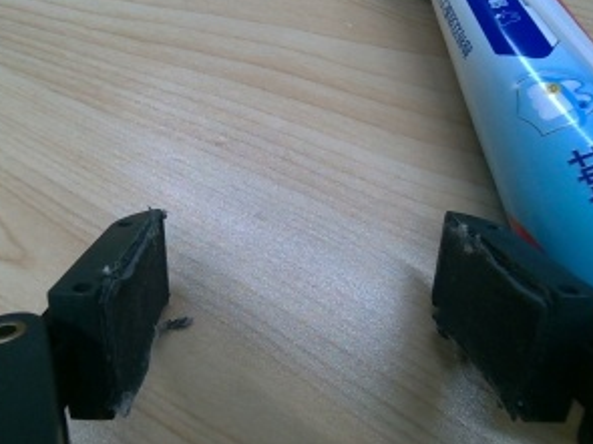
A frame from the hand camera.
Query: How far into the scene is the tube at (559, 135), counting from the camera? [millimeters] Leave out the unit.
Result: 91
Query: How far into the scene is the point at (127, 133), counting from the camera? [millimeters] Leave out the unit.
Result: 129
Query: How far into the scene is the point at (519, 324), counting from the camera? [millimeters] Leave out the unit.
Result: 69
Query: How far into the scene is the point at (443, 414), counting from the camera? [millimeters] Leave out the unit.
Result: 97
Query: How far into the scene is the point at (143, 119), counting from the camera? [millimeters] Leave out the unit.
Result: 132
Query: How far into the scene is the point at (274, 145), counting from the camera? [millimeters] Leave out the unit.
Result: 130
